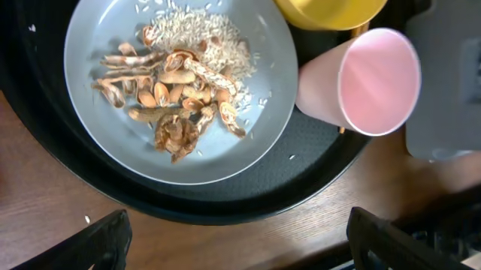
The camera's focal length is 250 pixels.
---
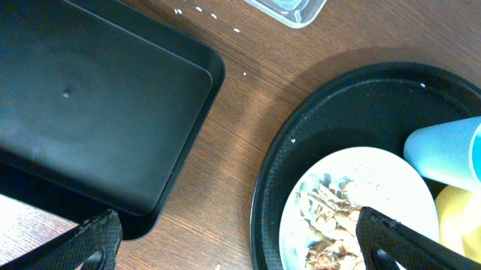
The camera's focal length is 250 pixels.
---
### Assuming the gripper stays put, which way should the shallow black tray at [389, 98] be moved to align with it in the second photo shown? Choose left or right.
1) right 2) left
2

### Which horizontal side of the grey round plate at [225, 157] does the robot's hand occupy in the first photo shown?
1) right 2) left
1

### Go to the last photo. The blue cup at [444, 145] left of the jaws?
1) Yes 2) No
2

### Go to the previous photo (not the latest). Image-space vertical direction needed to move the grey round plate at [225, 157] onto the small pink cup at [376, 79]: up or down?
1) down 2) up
2

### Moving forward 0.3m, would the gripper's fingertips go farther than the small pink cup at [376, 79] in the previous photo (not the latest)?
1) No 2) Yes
2

